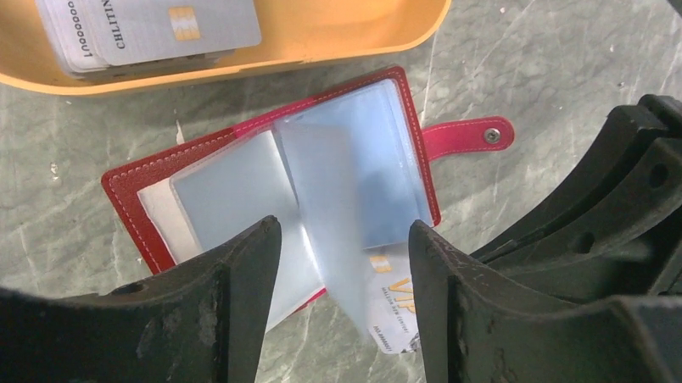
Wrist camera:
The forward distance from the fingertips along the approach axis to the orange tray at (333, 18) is 3.9 in.
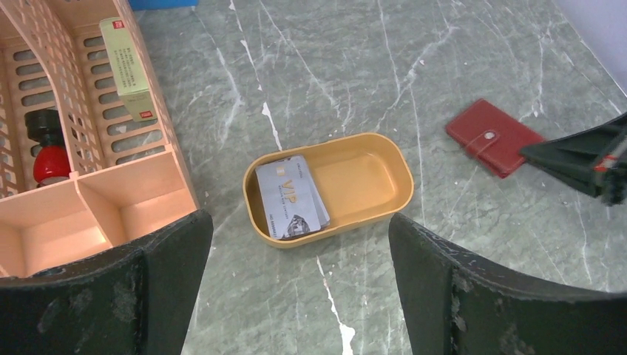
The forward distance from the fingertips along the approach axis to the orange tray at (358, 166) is 7.6 in.
